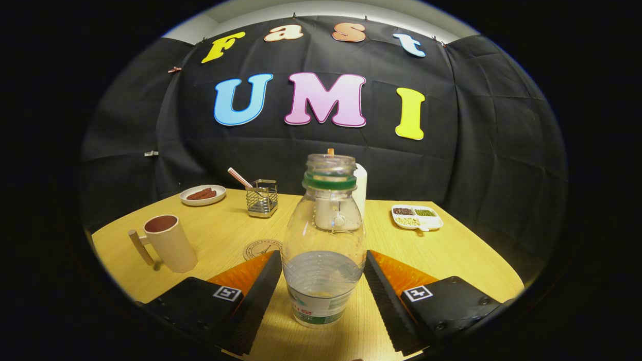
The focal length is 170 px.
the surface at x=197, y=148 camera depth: 71.7 cm
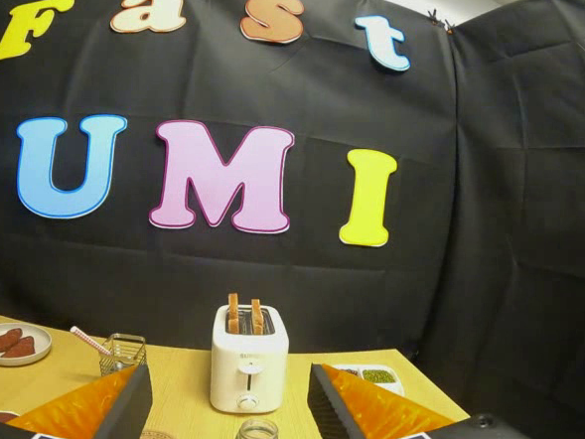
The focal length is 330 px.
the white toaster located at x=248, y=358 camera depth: 42.9 cm
